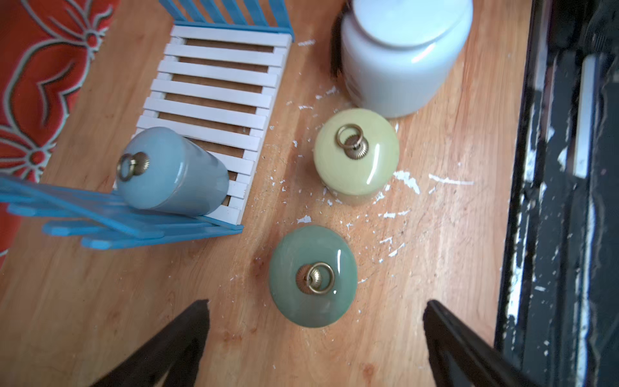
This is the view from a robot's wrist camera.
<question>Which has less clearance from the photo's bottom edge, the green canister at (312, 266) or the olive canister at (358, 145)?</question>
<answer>the green canister</answer>
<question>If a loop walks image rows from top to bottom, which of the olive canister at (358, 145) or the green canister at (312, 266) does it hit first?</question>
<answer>the olive canister</answer>
